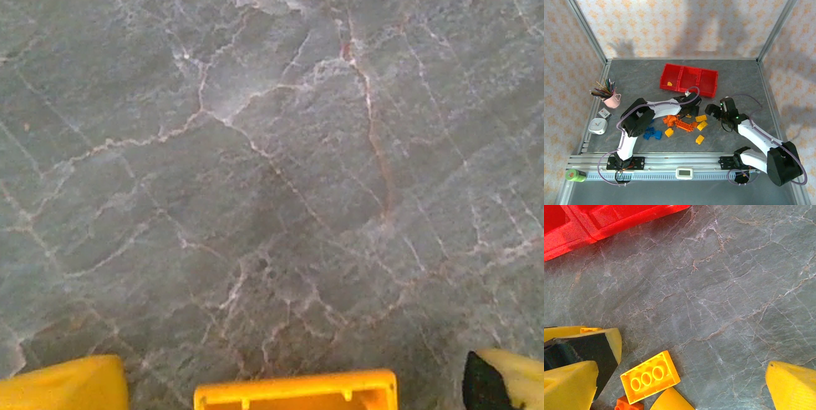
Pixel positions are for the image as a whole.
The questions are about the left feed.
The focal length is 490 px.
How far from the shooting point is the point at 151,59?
9.7 cm

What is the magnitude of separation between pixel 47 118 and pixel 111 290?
0.117 ft

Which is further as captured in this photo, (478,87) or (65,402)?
(478,87)

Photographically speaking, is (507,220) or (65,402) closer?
(65,402)

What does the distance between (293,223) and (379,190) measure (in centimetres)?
1.9

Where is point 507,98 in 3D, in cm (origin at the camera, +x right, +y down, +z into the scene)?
(5.0, -2.3, 10.3)

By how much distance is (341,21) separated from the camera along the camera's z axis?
3.93 inches

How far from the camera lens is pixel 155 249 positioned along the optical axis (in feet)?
0.32

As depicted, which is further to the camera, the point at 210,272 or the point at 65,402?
the point at 210,272

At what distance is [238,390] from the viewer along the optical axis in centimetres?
7.7

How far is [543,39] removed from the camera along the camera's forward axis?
103 mm

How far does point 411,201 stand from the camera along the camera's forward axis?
0.10 meters

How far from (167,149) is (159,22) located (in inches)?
1.00

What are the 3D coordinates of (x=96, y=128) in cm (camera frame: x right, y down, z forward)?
(-3.4, -1.5, 9.6)

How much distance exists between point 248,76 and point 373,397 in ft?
0.21

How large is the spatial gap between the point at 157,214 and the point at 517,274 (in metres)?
0.08

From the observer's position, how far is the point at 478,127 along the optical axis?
0.10m

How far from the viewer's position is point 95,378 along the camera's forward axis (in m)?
0.09

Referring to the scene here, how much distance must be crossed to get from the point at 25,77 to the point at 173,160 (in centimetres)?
3.3

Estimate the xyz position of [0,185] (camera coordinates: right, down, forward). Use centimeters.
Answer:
(-5.2, -0.4, 9.5)

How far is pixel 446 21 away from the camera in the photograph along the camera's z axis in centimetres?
10.2
